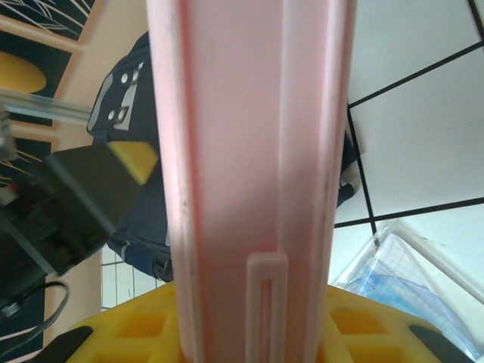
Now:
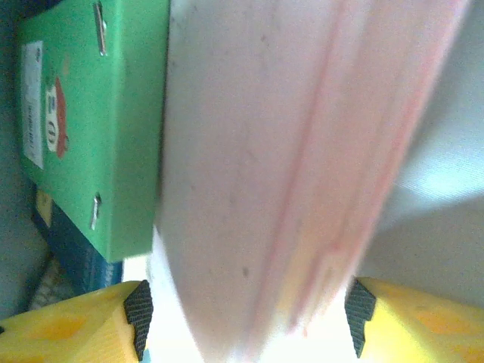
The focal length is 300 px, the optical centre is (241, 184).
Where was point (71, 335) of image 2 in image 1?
on the gripper
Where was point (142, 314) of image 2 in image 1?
on the gripper
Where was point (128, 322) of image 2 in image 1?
on the gripper
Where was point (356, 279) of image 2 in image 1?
on the gripper
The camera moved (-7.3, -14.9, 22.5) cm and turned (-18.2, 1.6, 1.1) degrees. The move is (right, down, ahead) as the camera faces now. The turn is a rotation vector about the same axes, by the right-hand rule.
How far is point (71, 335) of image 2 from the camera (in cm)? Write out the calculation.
In image 1: it moves with the camera, so can't triangulate
Depth ≈ 6.2 cm
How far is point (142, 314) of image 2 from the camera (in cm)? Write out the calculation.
In image 1: it moves with the camera, so can't triangulate
Depth ≈ 8.7 cm
